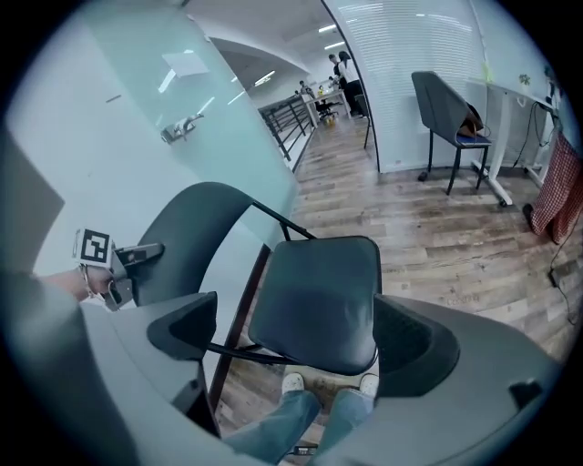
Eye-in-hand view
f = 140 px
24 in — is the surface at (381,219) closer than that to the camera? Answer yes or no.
no
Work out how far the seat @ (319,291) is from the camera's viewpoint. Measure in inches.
15 in
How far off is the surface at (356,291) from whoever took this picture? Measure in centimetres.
33 cm
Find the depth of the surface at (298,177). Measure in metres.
1.78 m
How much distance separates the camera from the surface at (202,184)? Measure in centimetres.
36 cm
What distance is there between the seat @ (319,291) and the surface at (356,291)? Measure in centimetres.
11 cm
